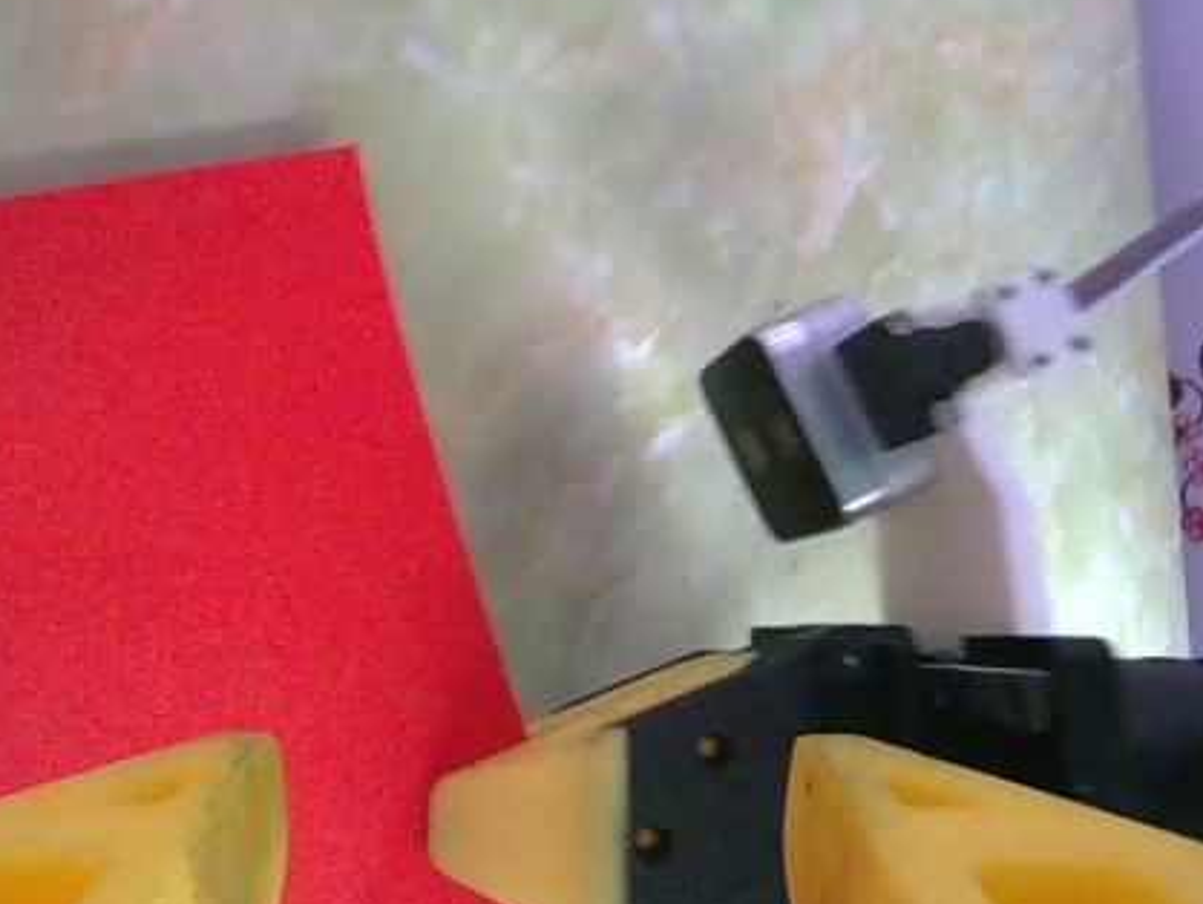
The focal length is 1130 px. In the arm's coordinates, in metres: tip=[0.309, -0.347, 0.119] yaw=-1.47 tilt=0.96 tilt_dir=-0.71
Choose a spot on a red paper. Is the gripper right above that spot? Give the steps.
Red paper: at (107, 447)
Where the gripper would land: (34, 603)
Error right in the image ≈ 0.009 m
Error up in the image ≈ 0.023 m
Image right, in the arm's axes = (cos(yaw), sin(yaw)) = (cos(-1.47), sin(-1.47)) = (0.101, -0.995)
Image up, in the arm's axes = (-sin(yaw), cos(yaw)) = (0.995, 0.101)
Move = error right × image right + error up × image up = 0.009 × (0.101, -0.995) + 0.023 × (0.995, 0.101) = (0.024, -0.007) m
New position = tip + move = (0.309, -0.347) + (0.024, -0.007) = (0.333, -0.354) m
Length of the move = √(0.024² + (-0.007)²) = 0.025 m
Lined up (within 0.02 m)? 0.025 ≥ 0.02, so no
